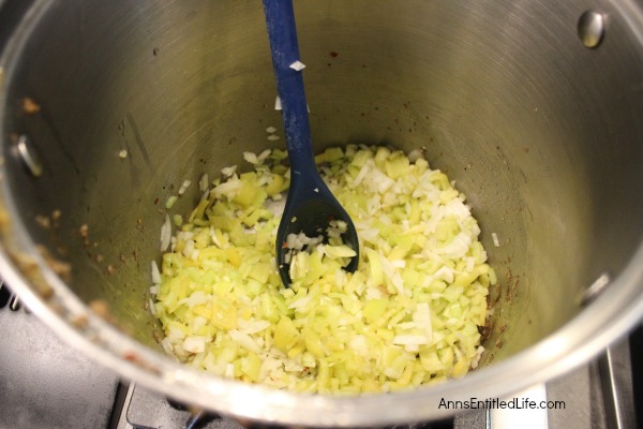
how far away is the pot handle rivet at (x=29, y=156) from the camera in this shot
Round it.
13 inches

